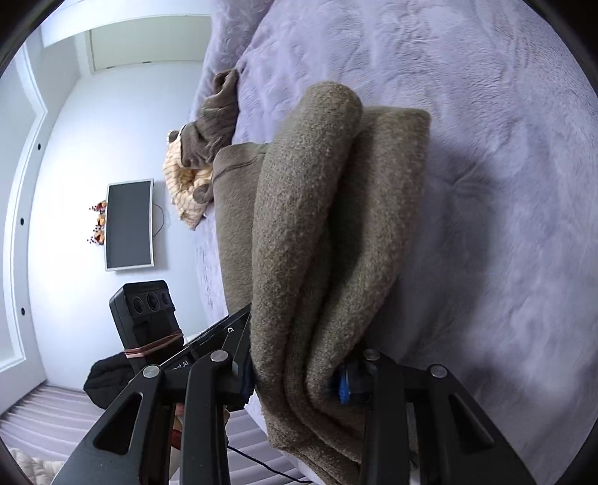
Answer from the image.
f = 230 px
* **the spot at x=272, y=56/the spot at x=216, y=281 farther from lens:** The spot at x=216, y=281
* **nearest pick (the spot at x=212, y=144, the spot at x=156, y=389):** The spot at x=156, y=389
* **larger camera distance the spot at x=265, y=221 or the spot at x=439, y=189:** The spot at x=439, y=189
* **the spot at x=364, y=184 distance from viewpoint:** 71 mm
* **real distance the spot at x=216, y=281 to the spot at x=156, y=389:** 685 mm
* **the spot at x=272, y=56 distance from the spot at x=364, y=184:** 365 mm
